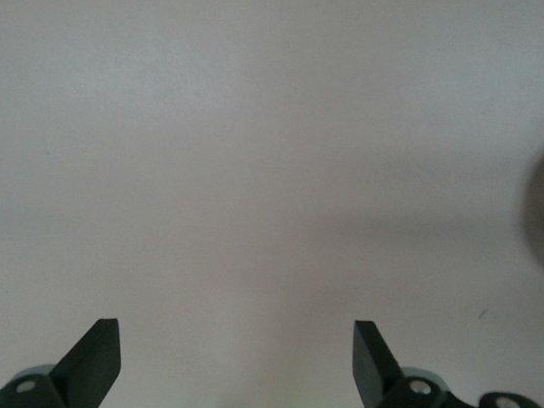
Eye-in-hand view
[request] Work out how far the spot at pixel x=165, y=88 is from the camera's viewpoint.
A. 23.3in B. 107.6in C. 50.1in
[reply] A
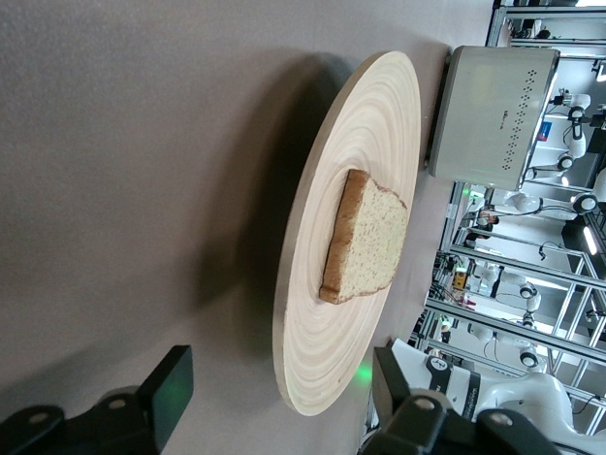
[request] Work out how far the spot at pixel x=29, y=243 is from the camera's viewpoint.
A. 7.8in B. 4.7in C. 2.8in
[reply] B
